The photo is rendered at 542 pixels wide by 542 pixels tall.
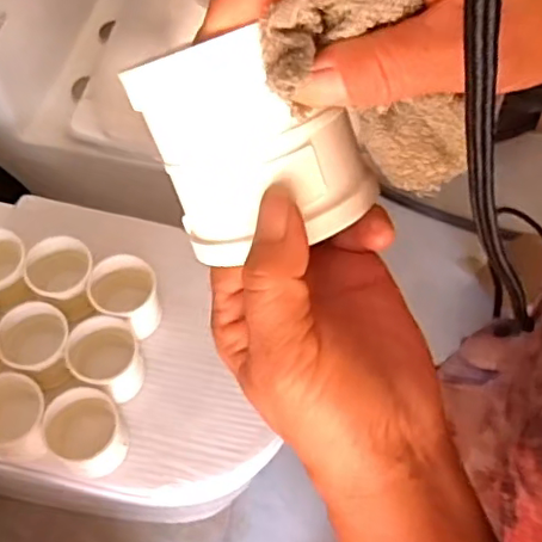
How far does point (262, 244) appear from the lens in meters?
0.25

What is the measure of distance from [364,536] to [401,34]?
181 mm

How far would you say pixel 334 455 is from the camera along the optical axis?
0.25 m

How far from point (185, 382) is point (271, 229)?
680mm

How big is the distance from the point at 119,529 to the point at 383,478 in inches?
42.70

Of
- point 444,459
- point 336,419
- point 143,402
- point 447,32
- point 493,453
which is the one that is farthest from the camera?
point 143,402

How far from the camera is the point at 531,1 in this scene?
0.21 metres

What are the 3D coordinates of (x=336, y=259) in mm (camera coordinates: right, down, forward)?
(28, -5, 296)

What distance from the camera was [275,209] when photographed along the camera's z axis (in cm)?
24.6

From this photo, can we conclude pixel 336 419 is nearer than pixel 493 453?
Yes

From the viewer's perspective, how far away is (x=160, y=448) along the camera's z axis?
2.719 feet

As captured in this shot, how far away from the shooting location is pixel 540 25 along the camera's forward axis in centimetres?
21.0

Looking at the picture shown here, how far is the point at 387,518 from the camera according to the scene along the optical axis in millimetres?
259

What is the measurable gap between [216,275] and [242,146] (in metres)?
0.05

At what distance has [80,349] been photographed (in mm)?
823

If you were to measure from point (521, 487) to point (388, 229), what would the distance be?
0.11 metres

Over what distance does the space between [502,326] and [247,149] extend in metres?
0.26

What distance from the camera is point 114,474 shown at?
80.4cm

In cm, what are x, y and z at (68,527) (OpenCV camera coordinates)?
(-35.0, 44.2, 119.0)

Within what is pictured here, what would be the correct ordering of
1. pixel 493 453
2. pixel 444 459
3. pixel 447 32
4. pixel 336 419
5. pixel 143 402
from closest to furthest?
pixel 447 32, pixel 336 419, pixel 444 459, pixel 493 453, pixel 143 402

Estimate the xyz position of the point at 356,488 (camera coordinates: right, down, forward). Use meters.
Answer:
(0.032, 0.081, 0.257)

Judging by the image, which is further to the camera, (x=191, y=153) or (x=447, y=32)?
(x=191, y=153)

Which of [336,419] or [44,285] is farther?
[44,285]
